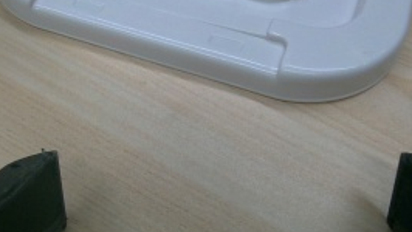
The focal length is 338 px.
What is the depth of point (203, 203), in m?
0.099
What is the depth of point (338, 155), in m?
0.106
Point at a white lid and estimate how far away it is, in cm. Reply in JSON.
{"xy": [210, 8], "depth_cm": 12.6}
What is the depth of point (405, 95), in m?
0.116
